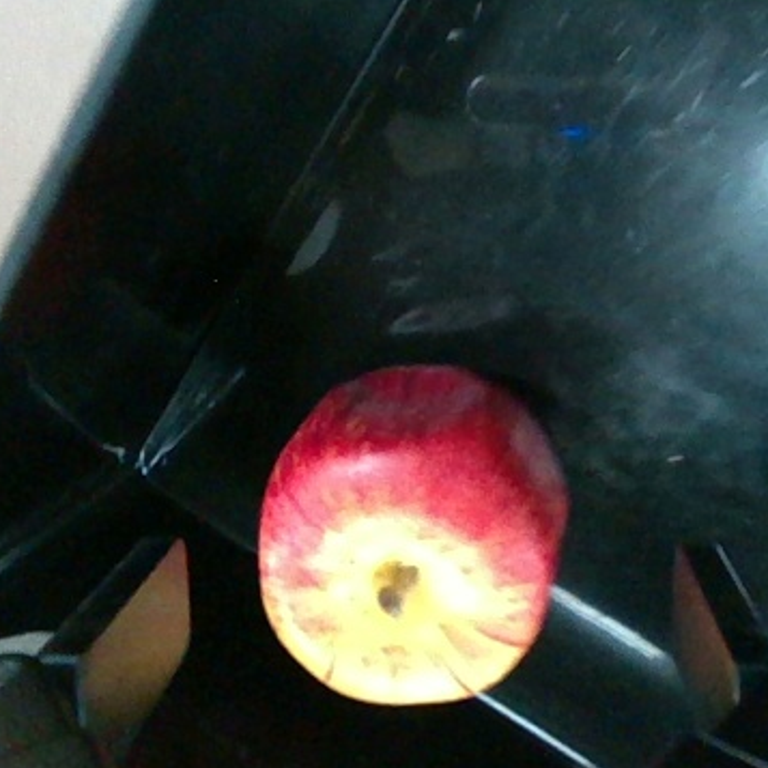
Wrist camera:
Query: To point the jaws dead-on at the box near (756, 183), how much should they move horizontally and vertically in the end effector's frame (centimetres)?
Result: Right: 7.9 centimetres and up: 8.2 centimetres.
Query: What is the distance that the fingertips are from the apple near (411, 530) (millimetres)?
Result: 13 millimetres.
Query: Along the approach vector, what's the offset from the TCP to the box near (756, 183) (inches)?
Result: 2.0 inches.
